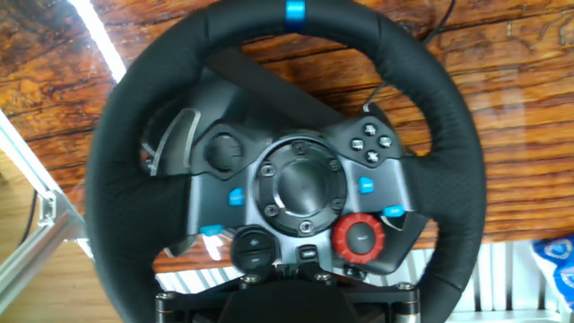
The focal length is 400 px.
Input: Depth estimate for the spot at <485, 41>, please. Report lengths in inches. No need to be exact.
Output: I'd estimate 14 inches.
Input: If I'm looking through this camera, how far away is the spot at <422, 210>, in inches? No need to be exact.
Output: I'd estimate 12 inches.
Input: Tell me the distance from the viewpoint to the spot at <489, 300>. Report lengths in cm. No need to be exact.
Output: Around 56 centimetres.
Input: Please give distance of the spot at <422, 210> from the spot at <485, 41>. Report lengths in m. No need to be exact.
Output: That's roughly 0.17 metres.
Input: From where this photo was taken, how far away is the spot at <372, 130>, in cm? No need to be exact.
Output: It's about 30 centimetres away.
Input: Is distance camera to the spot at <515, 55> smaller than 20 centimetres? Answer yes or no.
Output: No.
